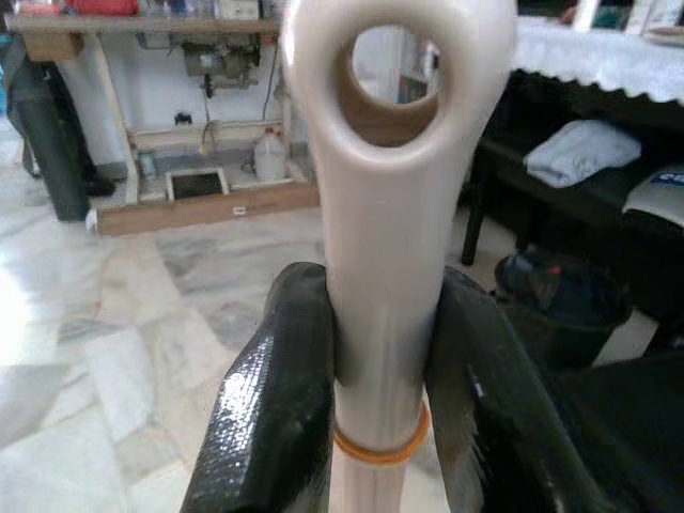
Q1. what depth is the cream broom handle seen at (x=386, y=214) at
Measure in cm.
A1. approximately 6.4 cm

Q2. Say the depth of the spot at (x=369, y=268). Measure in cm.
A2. approximately 7.0 cm

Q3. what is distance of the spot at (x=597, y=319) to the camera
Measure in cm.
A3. approximately 89.6 cm

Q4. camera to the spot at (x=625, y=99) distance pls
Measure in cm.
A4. approximately 95.0 cm

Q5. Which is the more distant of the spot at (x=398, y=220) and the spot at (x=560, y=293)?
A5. the spot at (x=560, y=293)

